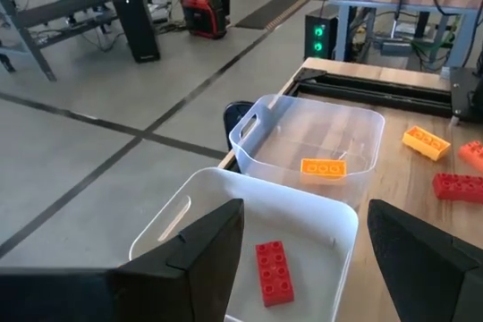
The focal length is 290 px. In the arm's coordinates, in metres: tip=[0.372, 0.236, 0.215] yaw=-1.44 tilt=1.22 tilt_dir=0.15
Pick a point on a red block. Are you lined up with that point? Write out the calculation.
Red block: pixel (275, 274)
Going straight down, the gripper lands: below the picture
Offset right in the picture ~ -0.032 m
Offset up in the picture ~ 0.085 m
Picture right, in the arm's axes = (cos(yaw), sin(yaw)) = (cos(-1.44), sin(-1.44)) = (0.130, -0.991)
Picture up, in the arm's axes = (-sin(yaw), cos(yaw)) = (0.991, 0.130)
Move = offset right * picture right + offset up * picture up = -0.032 * (0.130, -0.991) + 0.085 * (0.991, 0.130) = (0.080, 0.043) m
Goal = tip + move = (0.372, 0.236) + (0.080, 0.043) = (0.452, 0.279) m
Distance to move = sqrt(0.080**2 + 0.043**2) = 0.091 m
Lined up (within 0.02 m)? 0.091 >= 0.02, so no
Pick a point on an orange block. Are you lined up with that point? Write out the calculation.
Orange block: pixel (323, 167)
Going straight down, the gripper lands: below the picture
Offset right in the picture ~ 0.033 m
Offset up in the picture ~ 0.239 m
Picture right, in the arm's axes = (cos(yaw), sin(yaw)) = (cos(-1.44), sin(-1.44)) = (0.130, -0.991)
Picture up, in the arm's axes = (-sin(yaw), cos(yaw)) = (0.991, 0.130)
Move = offset right * picture right + offset up * picture up = 0.033 * (0.130, -0.991) + 0.239 * (0.991, 0.130) = (0.241, -0.002) m
Goal = tip + move = (0.372, 0.236) + (0.241, -0.002) = (0.613, 0.234) m
Distance to move = sqrt(0.241**2 + (-0.002)**2) = 0.241 m
Lined up (within 0.02 m)? 0.241 >= 0.02, so no
